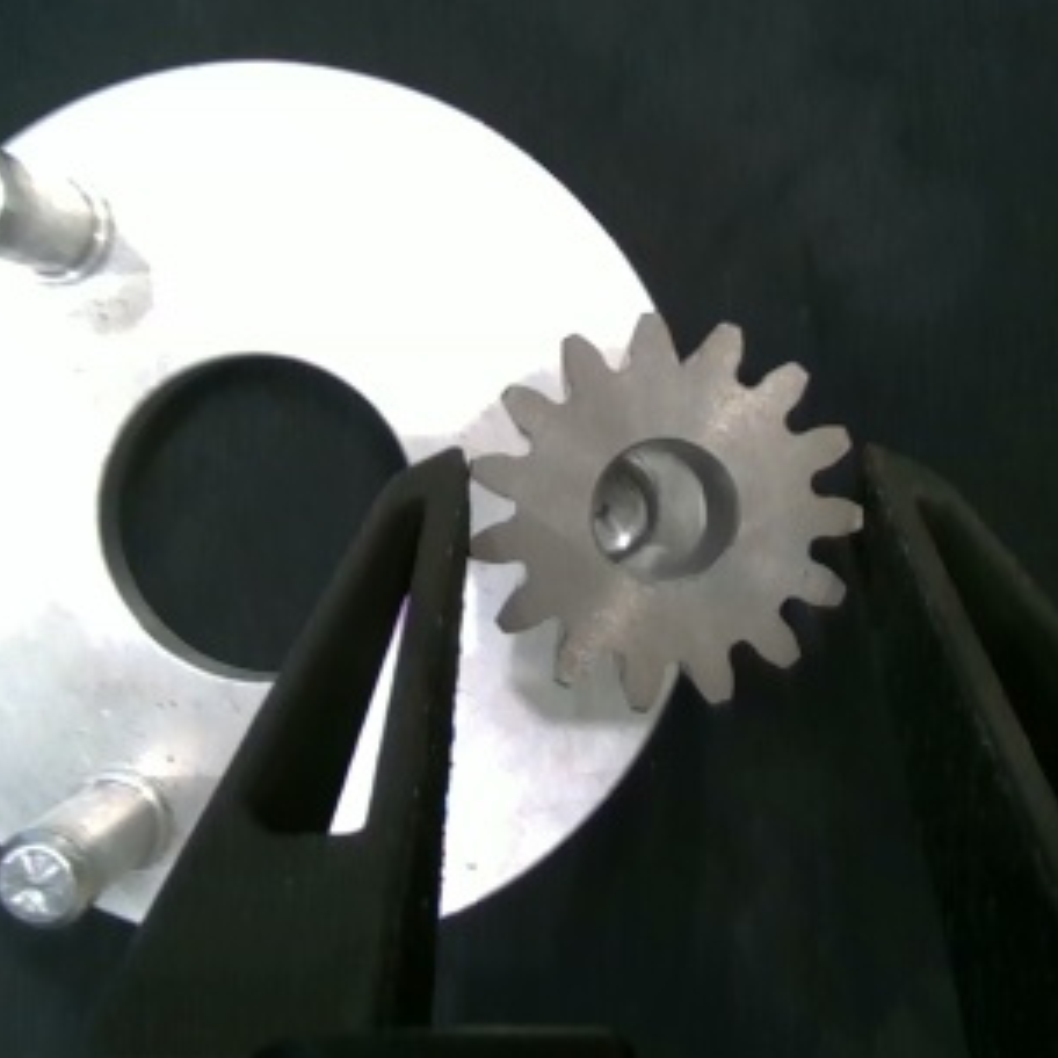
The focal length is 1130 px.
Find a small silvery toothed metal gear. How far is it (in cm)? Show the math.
Position in the image: (666, 523)
Opposite edges: (648, 315), (680, 668)
Size in the image = sqrt((680 - 648)^2 + (668 - 315)^2) = 354 px
Real size: about 3.8 cm
Depth = focal length * real size / size in the image = 1130 * 3.8 / 354 = 12.1 cm
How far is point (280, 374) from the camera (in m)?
0.181
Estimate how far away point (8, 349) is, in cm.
17.7
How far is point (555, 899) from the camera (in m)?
0.186
